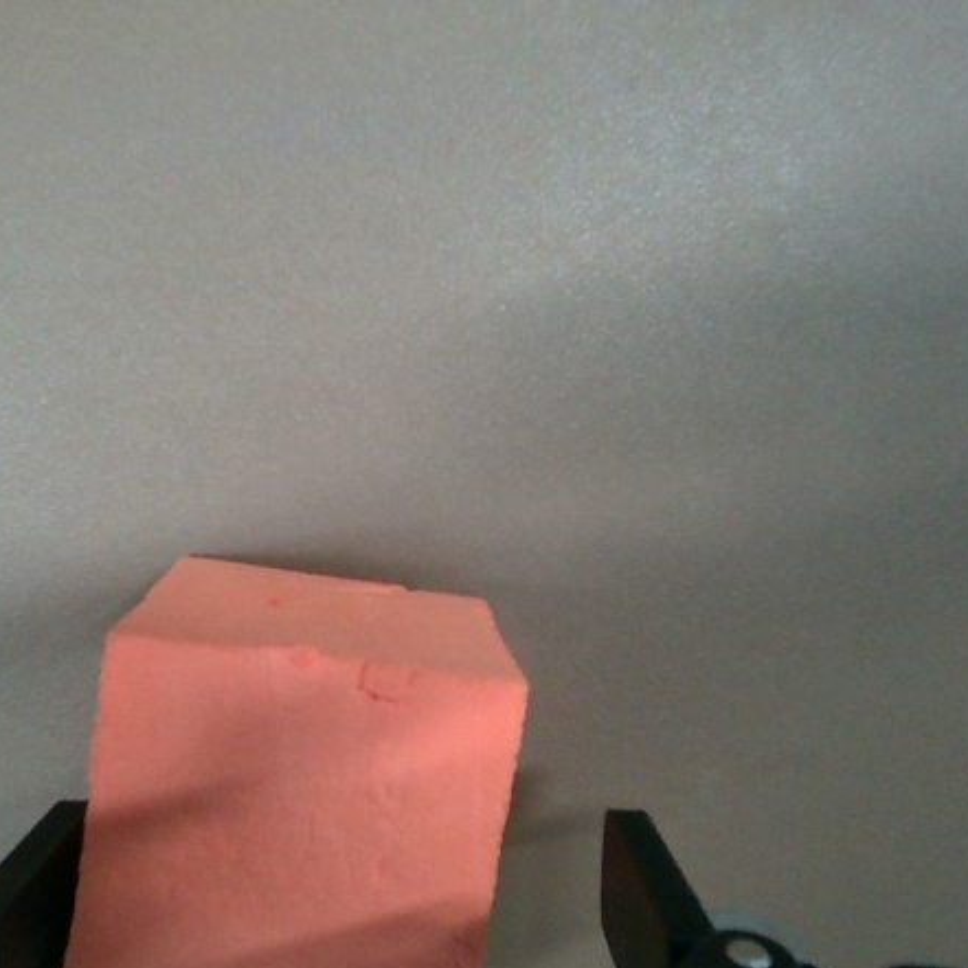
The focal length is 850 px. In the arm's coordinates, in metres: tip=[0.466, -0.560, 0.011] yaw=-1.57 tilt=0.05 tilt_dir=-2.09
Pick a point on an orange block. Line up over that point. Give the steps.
Orange block: at (295, 802)
Going straight down, the gripper lands at: (353, 857)
Error right in the picture ≈ -0.006 m
Error up in the picture ≈ 0.031 m
Picture right, in the arm's axes = (cos(yaw), sin(yaw)) = (cos(-1.57), sin(-1.57)) = (0.001, -1.000)
Picture up, in the arm's axes = (-sin(yaw), cos(yaw)) = (1.000, 0.001)
Move = error right * picture right + error up * picture up = -0.006 * (0.001, -1.000) + 0.031 * (1.000, 0.001) = (0.031, 0.006) m
Target = tip + move = (0.466, -0.560) + (0.031, 0.006) = (0.497, -0.554) m
Length of the move = sqrt(0.031^2 + 0.006^2) = 0.032 m
Already lined up (within 0.02 m)? 0.032 >= 0.02, so no
